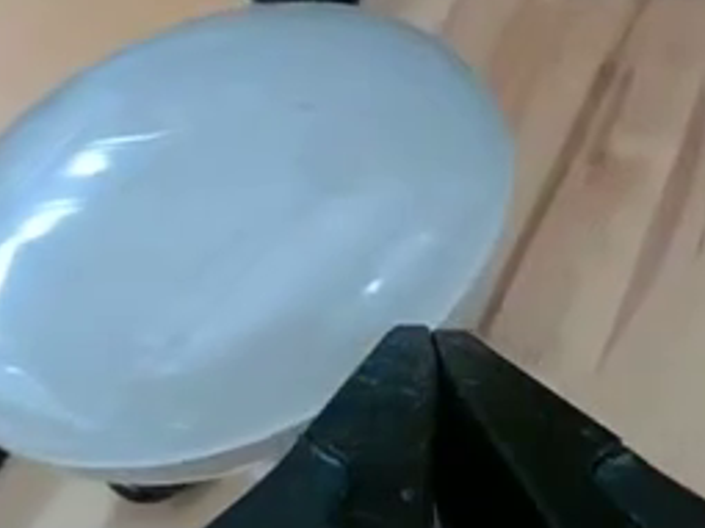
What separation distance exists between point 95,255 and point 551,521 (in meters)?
0.10

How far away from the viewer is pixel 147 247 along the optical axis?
14.0cm

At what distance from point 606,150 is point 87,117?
0.818 ft

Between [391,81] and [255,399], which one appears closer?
[255,399]

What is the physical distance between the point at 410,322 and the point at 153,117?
0.06 meters

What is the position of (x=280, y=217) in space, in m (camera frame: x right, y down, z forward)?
(-0.011, -0.007, 0.139)

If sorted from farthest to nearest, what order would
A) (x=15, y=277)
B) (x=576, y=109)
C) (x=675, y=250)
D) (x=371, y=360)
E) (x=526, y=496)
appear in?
(x=576, y=109) > (x=675, y=250) > (x=15, y=277) > (x=371, y=360) > (x=526, y=496)

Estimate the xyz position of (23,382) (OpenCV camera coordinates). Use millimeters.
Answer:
(-47, 17, 127)

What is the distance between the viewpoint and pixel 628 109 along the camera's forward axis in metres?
0.37

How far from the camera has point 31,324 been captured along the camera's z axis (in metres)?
0.13

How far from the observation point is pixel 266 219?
0.14m

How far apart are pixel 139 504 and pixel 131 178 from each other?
180 mm

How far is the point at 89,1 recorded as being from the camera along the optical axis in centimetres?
55.9

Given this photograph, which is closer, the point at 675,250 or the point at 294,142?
the point at 294,142

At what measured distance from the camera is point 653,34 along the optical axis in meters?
0.40

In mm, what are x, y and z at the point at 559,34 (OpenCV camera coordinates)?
(95, -106, 411)

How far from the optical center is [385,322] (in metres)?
0.13

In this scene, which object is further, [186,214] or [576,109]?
[576,109]

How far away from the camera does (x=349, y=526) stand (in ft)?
0.20

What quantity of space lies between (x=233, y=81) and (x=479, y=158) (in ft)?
0.14

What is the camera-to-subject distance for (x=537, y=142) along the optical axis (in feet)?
1.20

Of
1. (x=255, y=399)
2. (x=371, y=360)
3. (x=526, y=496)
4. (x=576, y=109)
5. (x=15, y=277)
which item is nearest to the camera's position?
(x=526, y=496)

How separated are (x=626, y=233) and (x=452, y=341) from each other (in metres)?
0.24
